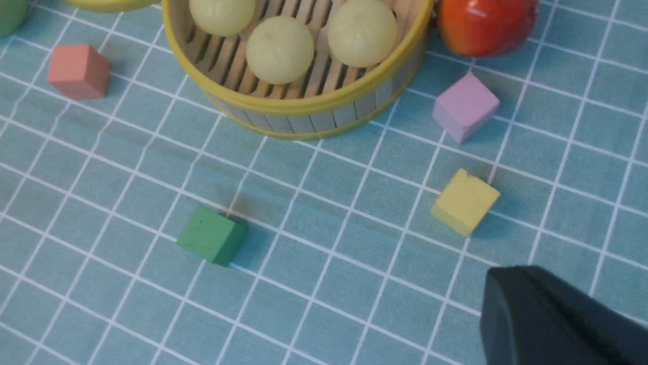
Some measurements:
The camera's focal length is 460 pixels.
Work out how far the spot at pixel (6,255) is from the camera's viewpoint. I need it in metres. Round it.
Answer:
0.41 metres.
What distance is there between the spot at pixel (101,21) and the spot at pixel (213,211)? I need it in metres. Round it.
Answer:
0.23 metres.
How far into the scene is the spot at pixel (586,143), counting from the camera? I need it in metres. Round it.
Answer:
0.37 metres.
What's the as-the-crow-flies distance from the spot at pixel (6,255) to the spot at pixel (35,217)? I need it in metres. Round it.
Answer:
0.04 metres.
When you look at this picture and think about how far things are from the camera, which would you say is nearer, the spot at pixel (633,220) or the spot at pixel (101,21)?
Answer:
The spot at pixel (633,220).
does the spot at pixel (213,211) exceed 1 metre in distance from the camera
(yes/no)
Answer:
No.
